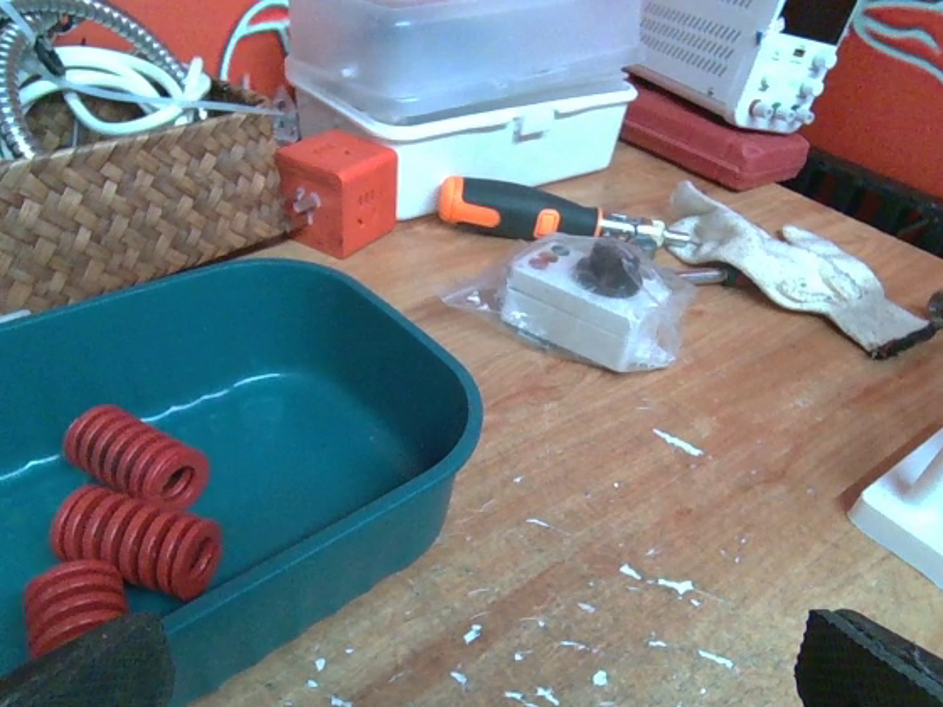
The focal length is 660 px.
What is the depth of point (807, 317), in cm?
44.8
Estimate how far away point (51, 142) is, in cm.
37.5
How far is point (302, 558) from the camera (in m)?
0.19
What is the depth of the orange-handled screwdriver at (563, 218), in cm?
49.3
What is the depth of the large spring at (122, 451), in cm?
26.6
